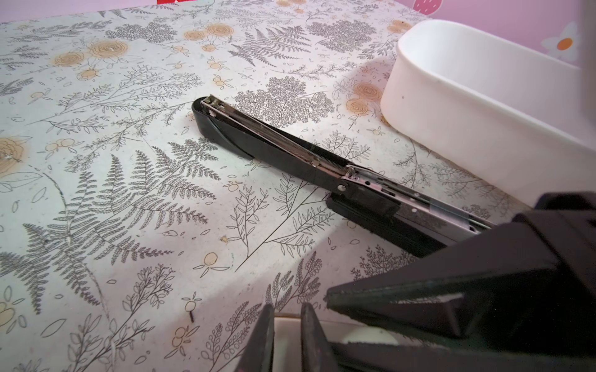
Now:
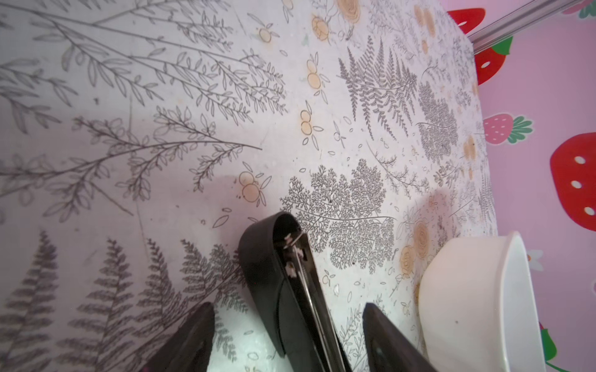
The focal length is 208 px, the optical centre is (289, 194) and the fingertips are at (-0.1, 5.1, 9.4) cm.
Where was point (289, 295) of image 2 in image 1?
[224, 126]
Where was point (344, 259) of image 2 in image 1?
[284, 122]
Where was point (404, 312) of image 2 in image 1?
[377, 134]
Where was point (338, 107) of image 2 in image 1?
[238, 67]
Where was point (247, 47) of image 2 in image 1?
[170, 73]
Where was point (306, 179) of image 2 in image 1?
[231, 100]
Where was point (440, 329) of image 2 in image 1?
[410, 122]
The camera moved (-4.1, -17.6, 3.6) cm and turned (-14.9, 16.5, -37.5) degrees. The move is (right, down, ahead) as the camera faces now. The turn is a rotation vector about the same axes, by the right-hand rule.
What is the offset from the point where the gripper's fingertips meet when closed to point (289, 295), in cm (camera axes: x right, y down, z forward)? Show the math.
In image 1: (224, 126)
Lens distortion: small
With the camera's turn undone = (224, 126) rotated by (14.9, -16.5, 37.5) degrees = (232, -7)
Parallax in y = -7 - 295 = -302 px
Pixels from centre = -7 - 194 = -201 px
Depth = (focal length * move down - pixels from centre * move ahead) / parallax = (208 * (-17.6) - (-201) * 3.6) / (-302) = (-3660.8 - (-723.6)) / (-302) = -2937.2 / (-302) = 9.7 cm
Right of the camera: about 0.0 cm
Down from the camera: about 4.4 cm
Offset = (right, down, depth) - fingertips = (0.0, 4.4, 9.7) - (-0.1, 5.1, 9.4) = (0.1, -0.7, 0.3) cm
Between the fingers? maybe
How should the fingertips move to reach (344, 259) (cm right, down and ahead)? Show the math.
In image 1: (284, 122)
Lens distortion: small
With the camera's turn undone = (284, 122) rotated by (14.9, -16.5, 37.5) degrees = (294, 50)
Parallax in y = 50 - 259 = -209 px
Pixels from centre = 50 - 194 = -144 px
Depth = (focal length * move down - pixels from centre * move ahead) / parallax = (208 * (-17.6) - (-144) * 3.6) / (-209) = (-3660.8 - (-518.4)) / (-209) = -3142.4 / (-209) = 15.0 cm
Right of the camera: about 4.0 cm
Down from the camera: about 4.4 cm
Offset = (right, down, depth) - fingertips = (4.0, 4.4, 15.0) - (-0.1, 5.1, 9.4) = (4.1, -0.7, 5.6) cm
Between the fingers? no
